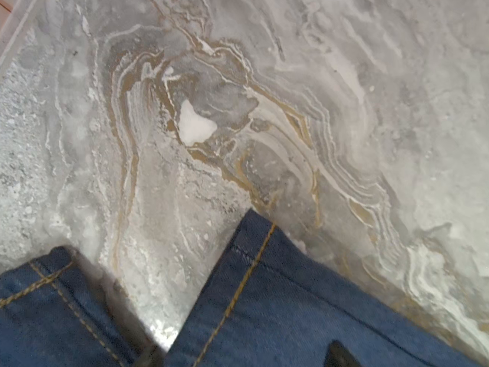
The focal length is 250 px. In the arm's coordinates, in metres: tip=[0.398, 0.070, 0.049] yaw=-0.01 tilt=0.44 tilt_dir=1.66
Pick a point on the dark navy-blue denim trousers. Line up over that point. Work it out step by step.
Dark navy-blue denim trousers: at (36, 356)
Where the gripper would land: (247, 320)
Offset right in the image ~ -0.102 m
Offset up in the image ~ -0.016 m
Image right, in the arm's axes = (cos(yaw), sin(yaw)) = (cos(-0.01), sin(-0.01)) = (1.000, -0.010)
Image up, in the arm's axes = (-sin(yaw), cos(yaw)) = (0.010, 1.000)
Move = offset right * image right + offset up * image up = -0.102 * (1.000, -0.010) + (-0.016) * (0.010, 1.000) = (-0.102, -0.015) m
Goal = tip + move = (0.398, 0.070) + (-0.102, -0.015) = (0.296, 0.055) m
Distance to move = sqrt((-0.102)**2 + (-0.015)**2) = 0.103 m
Lined up before the move (within 0.02 m)? 0.103 >= 0.02, so no
